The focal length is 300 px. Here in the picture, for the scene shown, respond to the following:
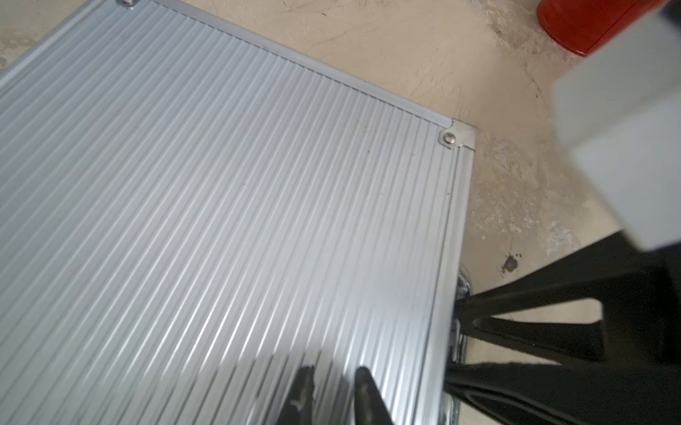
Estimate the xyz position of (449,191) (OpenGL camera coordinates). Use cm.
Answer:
(5.1, 0.9, -14.0)

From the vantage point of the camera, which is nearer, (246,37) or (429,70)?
(246,37)

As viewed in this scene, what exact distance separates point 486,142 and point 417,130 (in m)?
0.113

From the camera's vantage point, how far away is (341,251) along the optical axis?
117mm

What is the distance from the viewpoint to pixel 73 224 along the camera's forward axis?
10.6 cm

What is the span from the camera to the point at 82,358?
92mm

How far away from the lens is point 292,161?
0.438 ft

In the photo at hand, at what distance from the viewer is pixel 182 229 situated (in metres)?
0.113

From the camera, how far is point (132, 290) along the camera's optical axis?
100mm

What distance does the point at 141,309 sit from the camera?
0.098 m

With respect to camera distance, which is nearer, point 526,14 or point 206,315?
point 206,315

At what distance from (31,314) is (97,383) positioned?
3.1 centimetres

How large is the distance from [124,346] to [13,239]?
5.3 centimetres

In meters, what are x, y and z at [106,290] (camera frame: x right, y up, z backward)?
(-0.079, -0.025, -0.099)

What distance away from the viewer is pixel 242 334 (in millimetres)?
100

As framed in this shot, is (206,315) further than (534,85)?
No

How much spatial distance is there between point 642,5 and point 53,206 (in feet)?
1.407

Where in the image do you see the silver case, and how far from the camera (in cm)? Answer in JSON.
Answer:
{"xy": [201, 182], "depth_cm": 12.4}
